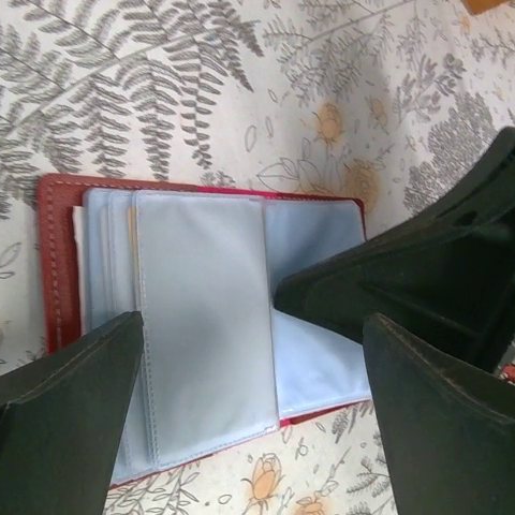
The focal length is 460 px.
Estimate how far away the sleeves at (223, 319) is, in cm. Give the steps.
Physical span ≈ 9.6 cm
Edge pixels: (220, 194), (228, 446)
Apparent span = sqrt((228 - 220)^2 + (446 - 194)^2) = 252 px
Distance from the camera = focal length * physical span / apparent span = 460 * 9.6 / 252 = 17.5 cm
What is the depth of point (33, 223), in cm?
14.4
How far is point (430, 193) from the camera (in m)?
0.296
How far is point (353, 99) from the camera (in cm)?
25.0
